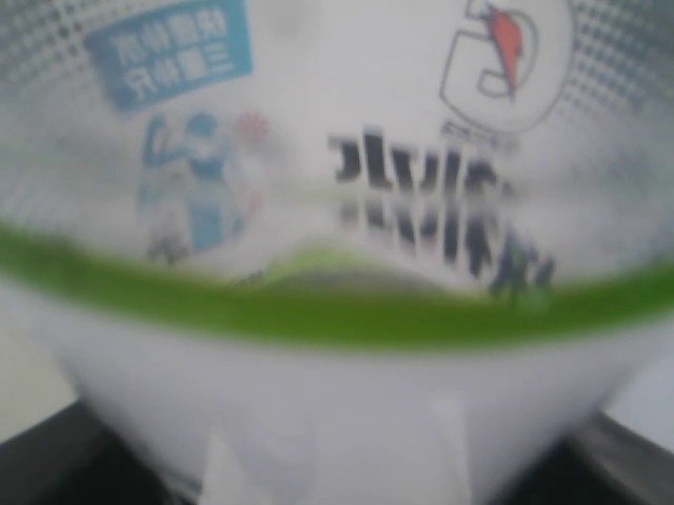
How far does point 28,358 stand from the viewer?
0.200 meters
